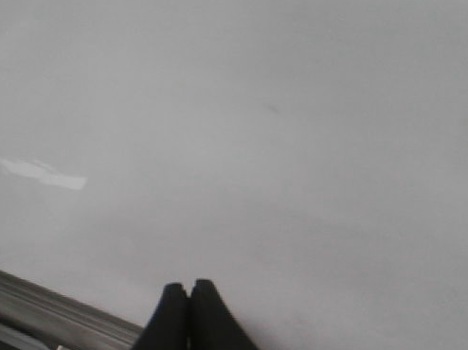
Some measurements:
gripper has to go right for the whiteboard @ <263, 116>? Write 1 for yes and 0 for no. 1
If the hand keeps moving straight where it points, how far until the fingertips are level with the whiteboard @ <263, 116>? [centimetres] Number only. 8.2
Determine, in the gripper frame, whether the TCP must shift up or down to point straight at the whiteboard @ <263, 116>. up
